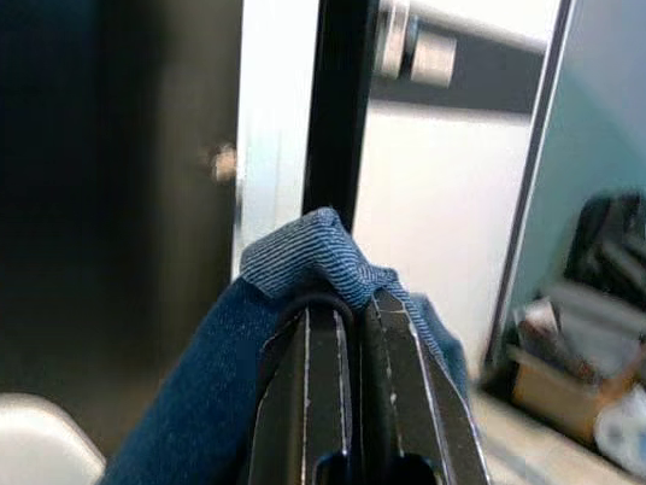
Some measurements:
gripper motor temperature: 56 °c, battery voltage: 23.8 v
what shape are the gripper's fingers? they're long and narrow, tapering toward the tips.
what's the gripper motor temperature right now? the gripper motor is at 56 °c.
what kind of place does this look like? it looks like an indoor room with a cluttered area off to the right.
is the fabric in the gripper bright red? no, the fabric in the gripper is blue.
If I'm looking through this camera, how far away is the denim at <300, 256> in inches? 3.8 inches.
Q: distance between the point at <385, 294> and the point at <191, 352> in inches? The distance is about 1.7 inches.
